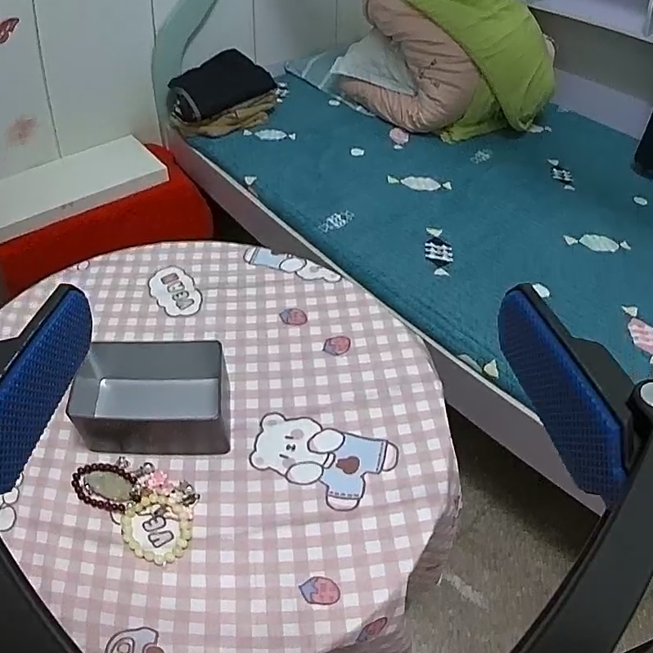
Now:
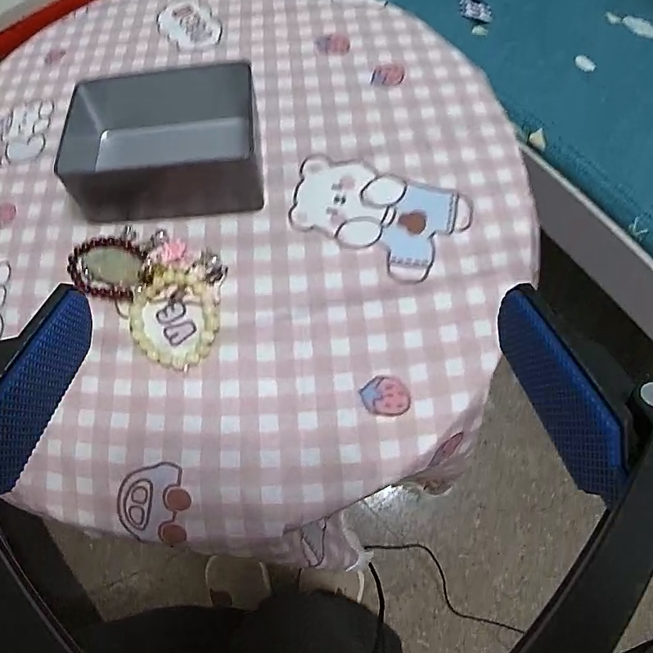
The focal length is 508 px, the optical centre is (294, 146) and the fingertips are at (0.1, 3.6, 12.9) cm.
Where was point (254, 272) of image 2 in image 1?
[221, 499]
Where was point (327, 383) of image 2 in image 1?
[274, 580]
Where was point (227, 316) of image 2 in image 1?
[198, 529]
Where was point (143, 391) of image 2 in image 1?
[130, 577]
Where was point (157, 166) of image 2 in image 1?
[145, 419]
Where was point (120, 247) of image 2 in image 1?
[115, 472]
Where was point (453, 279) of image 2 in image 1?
[379, 507]
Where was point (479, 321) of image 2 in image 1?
[399, 538]
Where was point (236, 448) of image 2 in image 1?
[201, 621]
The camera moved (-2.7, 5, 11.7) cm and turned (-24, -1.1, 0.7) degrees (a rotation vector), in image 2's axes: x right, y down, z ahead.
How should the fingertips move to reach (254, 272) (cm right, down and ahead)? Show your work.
In image 1: (221, 499)
Lens distortion: too large to triangulate
Depth ≈ 34.7 cm
Right of the camera ≈ -2.8 cm
Down from the camera ≈ 8.8 cm
Offset = (right, down, depth) - fingertips = (-2.8, 8.8, 34.7) - (0.1, 3.6, 12.9) = (-2.9, 5.2, 21.8) cm
Is that point where the fingertips would close? no
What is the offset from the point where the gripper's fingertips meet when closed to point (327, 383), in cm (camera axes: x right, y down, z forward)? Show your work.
In image 1: (274, 580)
Lens distortion: too large to triangulate
Depth ≈ 29.5 cm
Right of the camera ≈ 2.1 cm
Down from the camera ≈ 14.9 cm
Offset = (right, down, depth) - fingertips = (2.1, 14.9, 29.5) - (0.1, 3.6, 12.9) = (2.0, 11.3, 16.6) cm
Is that point where the fingertips would close? no
